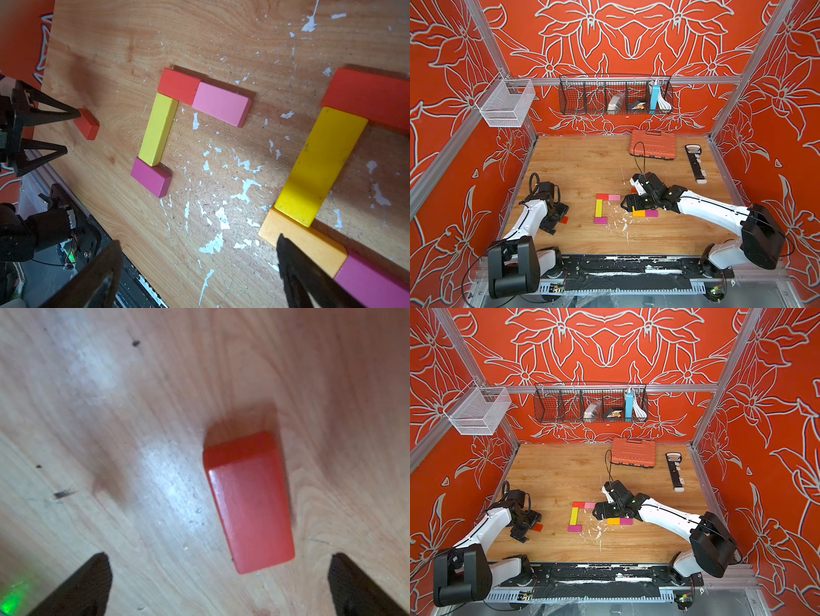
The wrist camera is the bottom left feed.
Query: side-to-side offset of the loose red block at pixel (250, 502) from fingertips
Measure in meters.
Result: right 0.013 meters
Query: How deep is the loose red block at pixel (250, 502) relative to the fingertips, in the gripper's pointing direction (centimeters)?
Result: 1.3 centimeters
